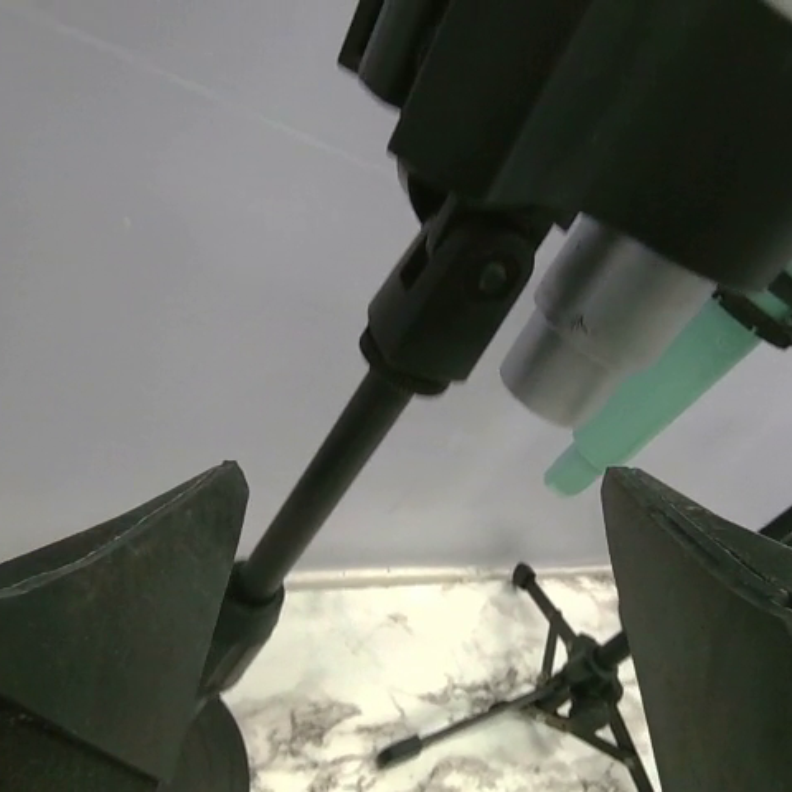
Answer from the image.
Projected onto the approach axis, the distance from the fingertips to the short stand seen at (x=584, y=685) comes to twenty-seven millimetres.
Measured left/right from the fingertips, the tripod leg seen at (x=411, y=746) sits fifteen millimetres left.
